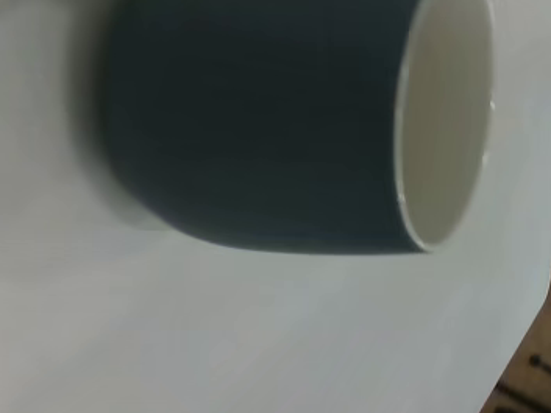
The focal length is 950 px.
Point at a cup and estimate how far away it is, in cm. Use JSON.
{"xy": [284, 89], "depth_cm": 23.8}
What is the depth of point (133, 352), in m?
0.300
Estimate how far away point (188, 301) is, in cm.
32.5
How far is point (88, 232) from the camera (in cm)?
27.3
